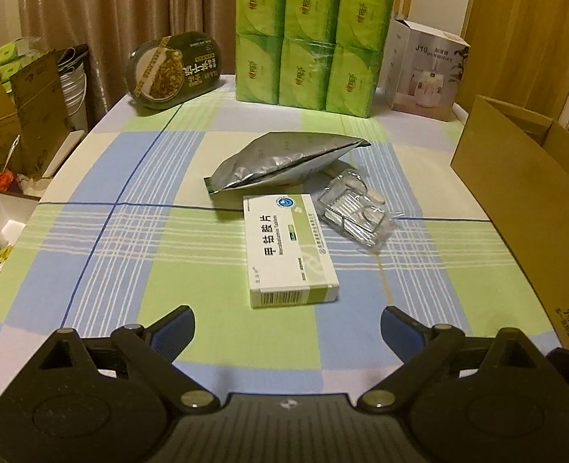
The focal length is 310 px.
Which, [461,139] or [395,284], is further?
[461,139]

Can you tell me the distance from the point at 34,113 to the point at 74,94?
0.354 m

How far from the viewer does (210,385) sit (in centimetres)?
19.8

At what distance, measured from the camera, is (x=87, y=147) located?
40.2 cm

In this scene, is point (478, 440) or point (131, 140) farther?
point (131, 140)

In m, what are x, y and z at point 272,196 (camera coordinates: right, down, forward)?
(-0.012, -0.036, 0.318)

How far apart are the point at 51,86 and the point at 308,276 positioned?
126.7 cm

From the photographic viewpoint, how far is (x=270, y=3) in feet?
1.300

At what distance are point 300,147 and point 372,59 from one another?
0.843 ft

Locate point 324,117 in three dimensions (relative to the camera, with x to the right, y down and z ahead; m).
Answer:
(0.068, -0.196, 0.508)

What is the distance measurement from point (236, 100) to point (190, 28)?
0.964 metres

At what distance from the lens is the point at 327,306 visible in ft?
0.831

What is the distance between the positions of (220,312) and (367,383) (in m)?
0.128

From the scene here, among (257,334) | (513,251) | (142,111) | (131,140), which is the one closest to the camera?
(257,334)

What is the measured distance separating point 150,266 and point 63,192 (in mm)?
194

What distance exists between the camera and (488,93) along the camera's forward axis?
65.7cm

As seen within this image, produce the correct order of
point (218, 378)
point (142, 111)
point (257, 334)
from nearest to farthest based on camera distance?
point (218, 378), point (257, 334), point (142, 111)

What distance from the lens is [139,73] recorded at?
424 mm

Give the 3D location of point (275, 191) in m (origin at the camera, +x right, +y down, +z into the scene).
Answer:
(-0.010, -0.045, 0.353)

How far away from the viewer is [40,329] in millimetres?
203

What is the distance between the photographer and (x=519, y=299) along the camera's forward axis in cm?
26.4

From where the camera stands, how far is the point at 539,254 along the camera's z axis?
0.865 ft

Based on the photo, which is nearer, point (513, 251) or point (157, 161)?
point (513, 251)
